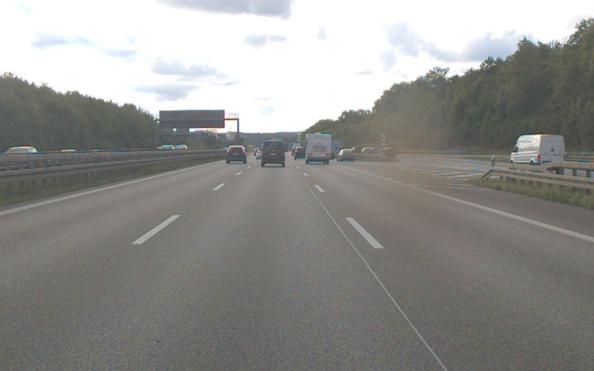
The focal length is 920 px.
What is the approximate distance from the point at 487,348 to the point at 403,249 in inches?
268

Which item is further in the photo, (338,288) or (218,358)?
(338,288)

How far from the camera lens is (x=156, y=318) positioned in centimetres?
834

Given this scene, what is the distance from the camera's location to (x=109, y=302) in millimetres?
9077

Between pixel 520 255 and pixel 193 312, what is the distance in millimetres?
6470

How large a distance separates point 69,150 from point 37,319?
28814 millimetres

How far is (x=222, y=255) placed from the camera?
13.0 metres

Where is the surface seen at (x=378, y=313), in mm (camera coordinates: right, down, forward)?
(761, 1140, 8711)

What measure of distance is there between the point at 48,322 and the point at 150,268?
3630 millimetres

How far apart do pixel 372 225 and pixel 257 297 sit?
888 centimetres

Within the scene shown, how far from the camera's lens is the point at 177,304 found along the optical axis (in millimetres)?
8999

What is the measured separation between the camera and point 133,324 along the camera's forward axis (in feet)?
26.2

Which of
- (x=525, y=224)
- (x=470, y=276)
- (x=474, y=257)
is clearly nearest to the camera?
(x=470, y=276)

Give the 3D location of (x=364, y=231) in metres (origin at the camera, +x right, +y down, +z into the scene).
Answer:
(1.25, 0.80, 17.00)

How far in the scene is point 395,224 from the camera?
18.6m

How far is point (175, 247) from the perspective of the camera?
1411 cm

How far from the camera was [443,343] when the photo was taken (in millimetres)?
7324

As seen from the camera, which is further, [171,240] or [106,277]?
[171,240]

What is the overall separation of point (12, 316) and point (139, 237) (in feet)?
22.8

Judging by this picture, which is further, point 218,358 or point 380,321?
point 380,321

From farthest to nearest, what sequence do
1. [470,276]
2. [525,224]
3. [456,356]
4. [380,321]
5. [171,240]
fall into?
[525,224] → [171,240] → [470,276] → [380,321] → [456,356]

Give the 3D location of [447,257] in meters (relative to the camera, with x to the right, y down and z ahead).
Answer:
(2.14, 0.97, 13.16)

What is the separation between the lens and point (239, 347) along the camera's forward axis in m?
7.14
